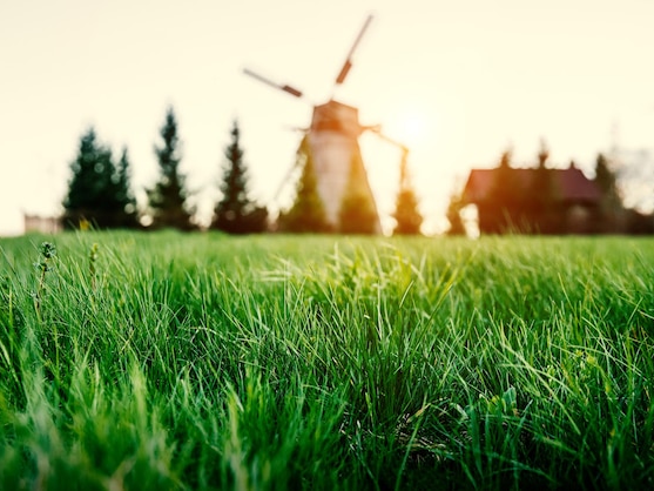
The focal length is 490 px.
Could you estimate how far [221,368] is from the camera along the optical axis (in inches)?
60.2

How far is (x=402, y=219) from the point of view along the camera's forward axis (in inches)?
1001

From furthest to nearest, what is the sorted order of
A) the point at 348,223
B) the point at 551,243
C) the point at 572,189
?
the point at 572,189 → the point at 348,223 → the point at 551,243

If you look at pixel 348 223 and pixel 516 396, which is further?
pixel 348 223

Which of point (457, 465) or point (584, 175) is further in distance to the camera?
point (584, 175)

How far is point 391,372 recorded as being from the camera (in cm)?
148

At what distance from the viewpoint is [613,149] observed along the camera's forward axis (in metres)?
46.6

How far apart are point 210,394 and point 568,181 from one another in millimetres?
40542

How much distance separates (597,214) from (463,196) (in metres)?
8.65

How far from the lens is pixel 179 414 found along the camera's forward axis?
1.12 meters

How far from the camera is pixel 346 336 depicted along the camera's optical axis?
1.58m

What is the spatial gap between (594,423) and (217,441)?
86cm

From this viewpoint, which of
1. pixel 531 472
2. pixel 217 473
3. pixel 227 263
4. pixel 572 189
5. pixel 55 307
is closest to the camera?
pixel 217 473

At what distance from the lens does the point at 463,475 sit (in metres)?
1.21

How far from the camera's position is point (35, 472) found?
3.01 feet

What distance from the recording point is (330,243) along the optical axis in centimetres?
586

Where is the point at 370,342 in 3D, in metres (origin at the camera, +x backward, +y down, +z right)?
(-1.70, 0.33, 0.15)

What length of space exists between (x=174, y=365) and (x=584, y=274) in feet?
6.44

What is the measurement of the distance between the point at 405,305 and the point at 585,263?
4.47ft

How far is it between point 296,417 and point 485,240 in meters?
3.65

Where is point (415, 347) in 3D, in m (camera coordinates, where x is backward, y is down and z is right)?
(-1.58, 0.32, 0.28)

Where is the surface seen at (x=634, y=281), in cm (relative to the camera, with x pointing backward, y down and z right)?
(-223, 16, 137)

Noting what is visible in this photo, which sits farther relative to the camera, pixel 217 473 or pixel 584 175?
pixel 584 175
